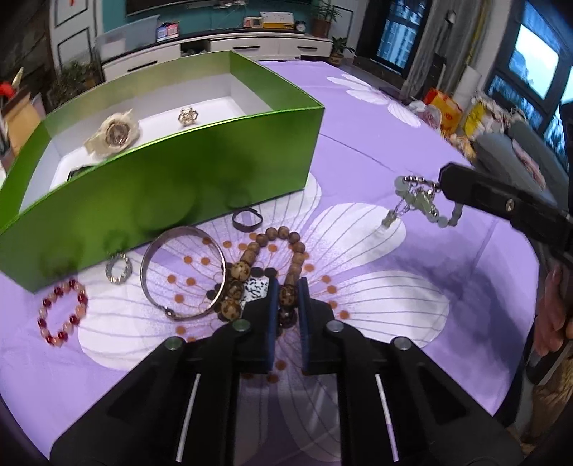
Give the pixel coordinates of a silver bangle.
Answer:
(183, 274)

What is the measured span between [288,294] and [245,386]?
0.060 m

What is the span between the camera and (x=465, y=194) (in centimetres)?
8.3

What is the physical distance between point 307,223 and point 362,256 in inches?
1.87

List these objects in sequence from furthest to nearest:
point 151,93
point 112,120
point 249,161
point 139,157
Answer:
point 151,93
point 112,120
point 249,161
point 139,157

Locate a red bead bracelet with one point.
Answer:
(62, 312)

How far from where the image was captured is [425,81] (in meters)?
1.398

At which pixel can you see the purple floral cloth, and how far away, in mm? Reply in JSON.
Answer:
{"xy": [376, 143], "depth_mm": 241}

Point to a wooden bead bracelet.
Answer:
[271,265]

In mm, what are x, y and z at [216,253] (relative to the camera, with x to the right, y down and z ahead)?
(-45, 17, 138)

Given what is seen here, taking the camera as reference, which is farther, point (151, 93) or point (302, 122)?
point (151, 93)

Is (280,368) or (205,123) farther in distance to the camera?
(205,123)

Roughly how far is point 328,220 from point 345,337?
0.104 m

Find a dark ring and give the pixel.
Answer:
(247,218)

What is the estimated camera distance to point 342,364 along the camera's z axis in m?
0.061

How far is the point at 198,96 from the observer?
0.787ft

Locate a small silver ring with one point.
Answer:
(118,269)

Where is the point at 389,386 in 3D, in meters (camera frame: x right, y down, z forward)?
(0.036, 0.055, 0.055)

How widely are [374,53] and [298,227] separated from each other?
10.618 feet

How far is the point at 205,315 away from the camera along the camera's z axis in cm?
11.5

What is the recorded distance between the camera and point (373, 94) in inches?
13.97

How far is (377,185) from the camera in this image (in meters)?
0.196

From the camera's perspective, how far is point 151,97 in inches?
8.00
